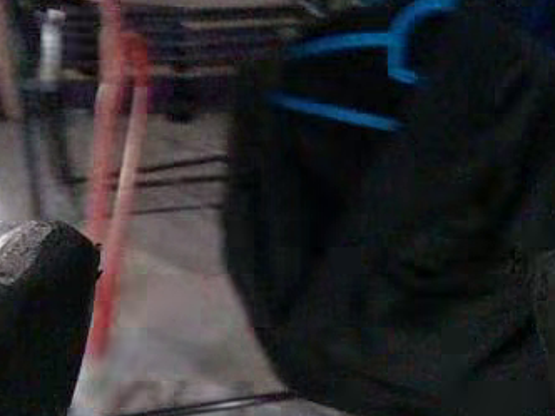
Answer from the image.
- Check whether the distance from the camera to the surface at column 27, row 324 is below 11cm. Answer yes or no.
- Yes.
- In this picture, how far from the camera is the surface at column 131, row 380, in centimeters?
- Around 116.3cm.
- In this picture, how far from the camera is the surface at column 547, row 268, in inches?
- The depth is 3.9in.
